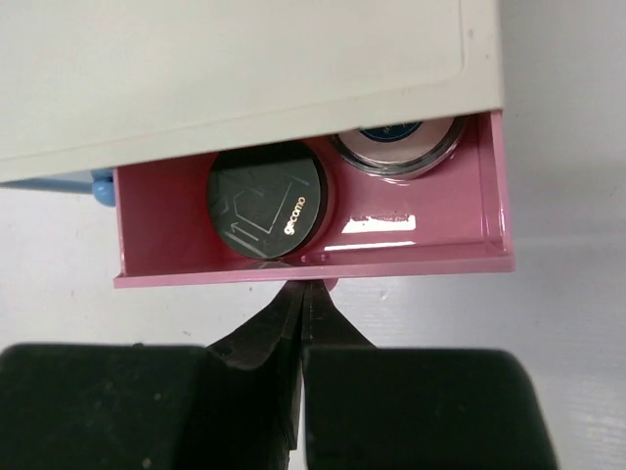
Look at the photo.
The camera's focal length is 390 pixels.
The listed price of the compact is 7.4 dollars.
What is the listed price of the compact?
7.4 dollars

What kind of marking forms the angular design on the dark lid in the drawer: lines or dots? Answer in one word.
Lines

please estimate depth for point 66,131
Approximately 16.3 cm

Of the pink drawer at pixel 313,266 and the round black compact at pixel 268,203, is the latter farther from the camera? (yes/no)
Yes

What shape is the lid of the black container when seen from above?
Round, like a circle

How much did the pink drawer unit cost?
The photo doesn't show what it cost, so I can't tell.

